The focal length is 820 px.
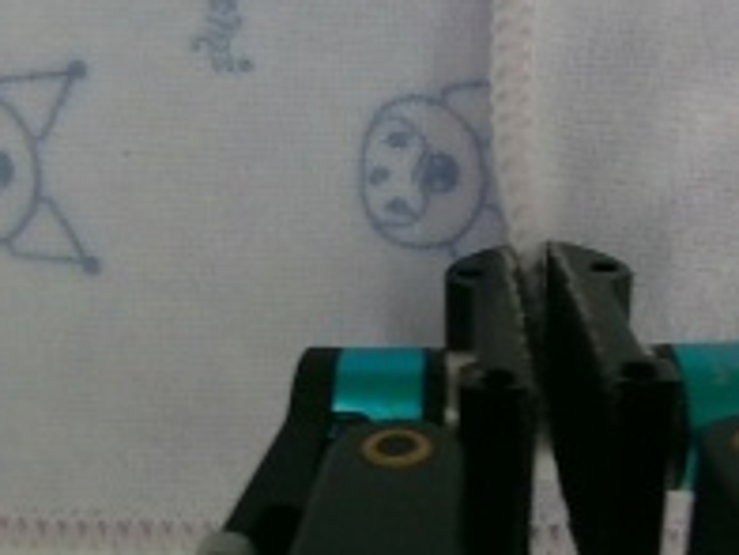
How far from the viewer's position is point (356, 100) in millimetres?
123

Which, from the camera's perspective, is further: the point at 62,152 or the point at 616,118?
the point at 62,152

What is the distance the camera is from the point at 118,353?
12.8cm

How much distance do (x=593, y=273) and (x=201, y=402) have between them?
0.060m

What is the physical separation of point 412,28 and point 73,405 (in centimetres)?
7.7

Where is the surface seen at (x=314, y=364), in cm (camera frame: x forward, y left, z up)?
(9.0, 0.6, -0.9)

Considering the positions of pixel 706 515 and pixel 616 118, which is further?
pixel 616 118

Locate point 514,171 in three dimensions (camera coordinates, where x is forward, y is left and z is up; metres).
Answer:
(0.101, -0.018, 0.013)

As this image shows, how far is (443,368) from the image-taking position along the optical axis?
0.089 meters

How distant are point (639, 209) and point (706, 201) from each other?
2.0cm

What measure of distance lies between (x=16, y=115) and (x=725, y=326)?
0.358ft

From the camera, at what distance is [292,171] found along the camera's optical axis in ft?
0.409

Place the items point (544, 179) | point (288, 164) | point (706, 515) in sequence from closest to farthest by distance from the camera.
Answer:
point (706, 515)
point (544, 179)
point (288, 164)

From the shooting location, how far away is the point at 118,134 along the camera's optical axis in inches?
4.95

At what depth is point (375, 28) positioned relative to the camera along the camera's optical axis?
0.400ft

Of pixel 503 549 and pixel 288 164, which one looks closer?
pixel 503 549

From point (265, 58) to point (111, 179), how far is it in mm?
29

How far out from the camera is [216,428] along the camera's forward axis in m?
0.112

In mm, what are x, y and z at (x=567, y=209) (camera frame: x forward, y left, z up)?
(101, -25, 9)

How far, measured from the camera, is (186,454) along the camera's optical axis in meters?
0.112

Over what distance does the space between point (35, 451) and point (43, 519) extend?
0.011 meters

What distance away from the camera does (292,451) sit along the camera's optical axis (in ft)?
0.268

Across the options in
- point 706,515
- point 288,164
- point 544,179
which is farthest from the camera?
point 288,164
